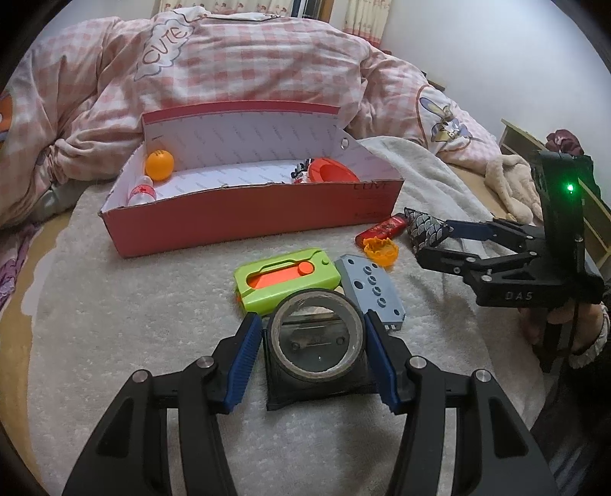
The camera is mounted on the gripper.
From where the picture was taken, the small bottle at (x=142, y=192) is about 172 mm away.
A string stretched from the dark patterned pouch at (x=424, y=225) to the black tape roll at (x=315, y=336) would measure 160 mm.
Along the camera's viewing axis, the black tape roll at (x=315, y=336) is 112 mm out.
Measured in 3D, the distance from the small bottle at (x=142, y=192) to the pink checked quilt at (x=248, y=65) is 219 mm.
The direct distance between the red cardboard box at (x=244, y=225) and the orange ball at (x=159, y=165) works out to 161 mm.
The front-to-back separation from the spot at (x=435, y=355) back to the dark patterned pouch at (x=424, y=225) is 69 mm.
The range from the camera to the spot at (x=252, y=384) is 114 mm.
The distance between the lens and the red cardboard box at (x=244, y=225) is 184 mm.
